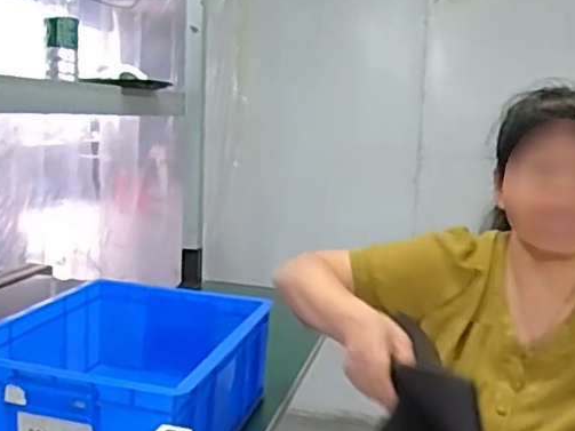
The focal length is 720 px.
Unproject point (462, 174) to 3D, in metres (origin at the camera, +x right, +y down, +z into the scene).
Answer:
(0.662, -0.158, 2.867)

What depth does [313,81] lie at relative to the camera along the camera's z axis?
2878mm

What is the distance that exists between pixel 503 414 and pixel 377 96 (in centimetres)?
194.9

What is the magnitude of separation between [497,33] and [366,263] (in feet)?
5.87

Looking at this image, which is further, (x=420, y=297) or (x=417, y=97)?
(x=417, y=97)

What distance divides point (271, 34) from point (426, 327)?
190.1 cm

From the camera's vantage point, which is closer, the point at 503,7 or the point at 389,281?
the point at 389,281

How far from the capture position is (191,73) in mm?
1729

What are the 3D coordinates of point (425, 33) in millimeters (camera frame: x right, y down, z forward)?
(486, -650, 2656)

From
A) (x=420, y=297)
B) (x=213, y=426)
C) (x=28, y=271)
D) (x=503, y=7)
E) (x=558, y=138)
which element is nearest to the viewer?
(x=213, y=426)

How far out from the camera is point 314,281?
3.325ft

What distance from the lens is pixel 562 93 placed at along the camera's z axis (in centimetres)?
105.2

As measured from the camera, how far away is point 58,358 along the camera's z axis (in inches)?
42.13

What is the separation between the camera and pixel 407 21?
2.66 metres

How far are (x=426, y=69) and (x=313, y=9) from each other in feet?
1.55

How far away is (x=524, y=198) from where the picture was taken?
1.04 meters

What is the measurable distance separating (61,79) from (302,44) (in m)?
1.69

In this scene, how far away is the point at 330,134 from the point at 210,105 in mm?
502

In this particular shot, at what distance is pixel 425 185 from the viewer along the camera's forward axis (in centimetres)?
289.9

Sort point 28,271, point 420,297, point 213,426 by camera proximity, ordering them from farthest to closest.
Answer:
1. point 28,271
2. point 420,297
3. point 213,426

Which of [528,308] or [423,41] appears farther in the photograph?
[423,41]

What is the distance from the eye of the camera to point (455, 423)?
2.502 feet

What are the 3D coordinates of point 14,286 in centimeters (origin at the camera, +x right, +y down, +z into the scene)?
(-85.2, 22.2, 214.7)
